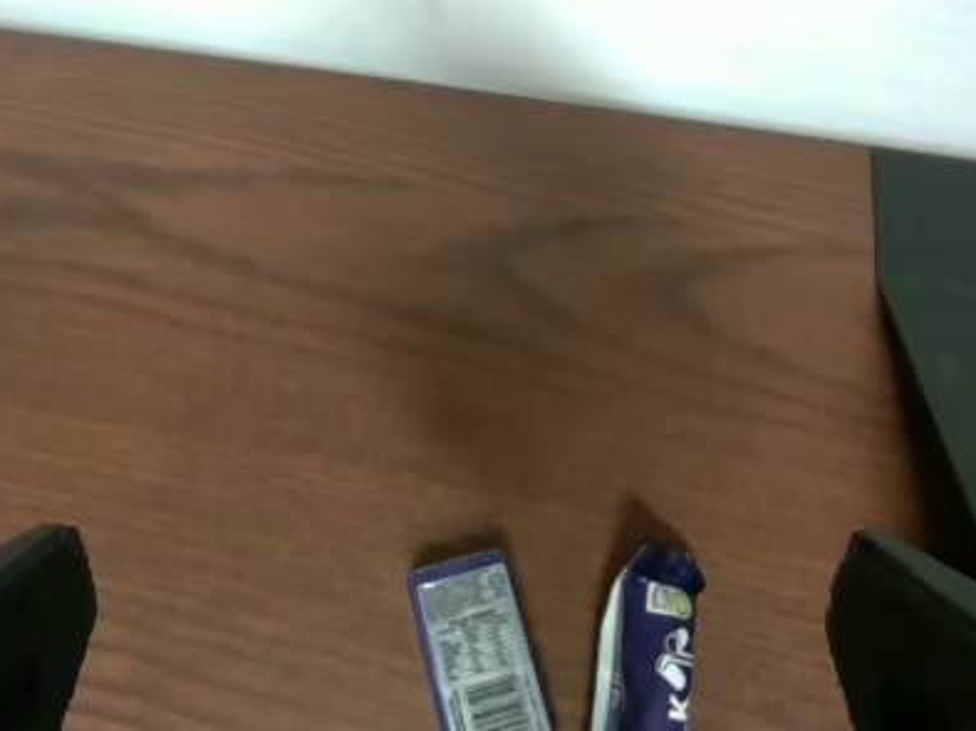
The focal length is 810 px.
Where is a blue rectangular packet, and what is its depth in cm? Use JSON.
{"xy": [650, 615], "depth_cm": 29.4}
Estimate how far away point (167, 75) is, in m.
0.439
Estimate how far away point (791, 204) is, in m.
0.402
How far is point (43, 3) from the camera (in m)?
0.479
